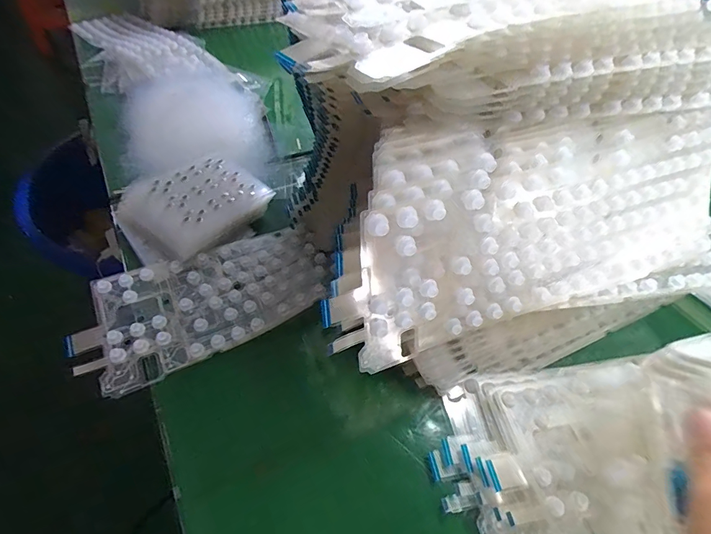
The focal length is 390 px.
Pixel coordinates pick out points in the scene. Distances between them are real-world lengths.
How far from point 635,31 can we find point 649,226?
0.151m

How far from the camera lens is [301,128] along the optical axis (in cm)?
56.9

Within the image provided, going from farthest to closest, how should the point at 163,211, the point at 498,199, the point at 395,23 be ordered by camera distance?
the point at 163,211
the point at 498,199
the point at 395,23

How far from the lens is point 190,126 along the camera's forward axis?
61.7 cm

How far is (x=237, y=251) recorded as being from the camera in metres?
0.425

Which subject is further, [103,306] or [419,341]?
[103,306]

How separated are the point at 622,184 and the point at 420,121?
0.568ft

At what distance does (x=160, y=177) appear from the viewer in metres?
0.466

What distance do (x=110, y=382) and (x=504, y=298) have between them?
33.0 cm

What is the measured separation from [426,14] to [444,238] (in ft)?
0.413

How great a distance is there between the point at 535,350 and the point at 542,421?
0.262ft

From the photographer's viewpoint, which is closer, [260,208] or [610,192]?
[610,192]

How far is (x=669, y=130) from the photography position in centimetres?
30.8

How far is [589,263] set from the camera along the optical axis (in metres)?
0.319

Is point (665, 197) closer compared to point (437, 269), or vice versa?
point (437, 269)

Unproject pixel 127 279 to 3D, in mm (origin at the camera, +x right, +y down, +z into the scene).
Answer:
(-223, 12, 382)

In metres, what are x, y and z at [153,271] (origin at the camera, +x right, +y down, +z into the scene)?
(-0.204, 0.004, 0.394)

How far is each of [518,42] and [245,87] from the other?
547 mm

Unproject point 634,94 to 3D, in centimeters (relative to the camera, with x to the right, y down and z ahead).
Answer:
(20.6, -12.7, 28.8)

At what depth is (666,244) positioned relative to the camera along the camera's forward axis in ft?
1.118

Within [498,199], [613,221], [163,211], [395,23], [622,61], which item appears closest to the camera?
[395,23]

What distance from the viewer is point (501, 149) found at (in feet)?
0.805

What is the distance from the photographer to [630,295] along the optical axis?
33.9 centimetres
